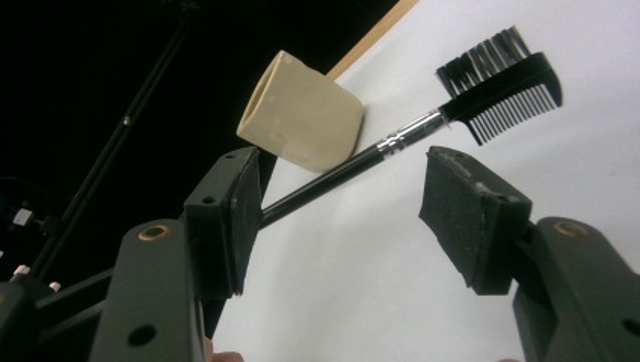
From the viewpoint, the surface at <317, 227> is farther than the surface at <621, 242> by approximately 22.1 centimetres.
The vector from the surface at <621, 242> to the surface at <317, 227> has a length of 24.9 centimetres.
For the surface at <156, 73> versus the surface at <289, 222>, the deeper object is the surface at <156, 73>.
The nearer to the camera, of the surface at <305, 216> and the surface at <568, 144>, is the surface at <568, 144>.
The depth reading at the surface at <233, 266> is 8.4 centimetres.
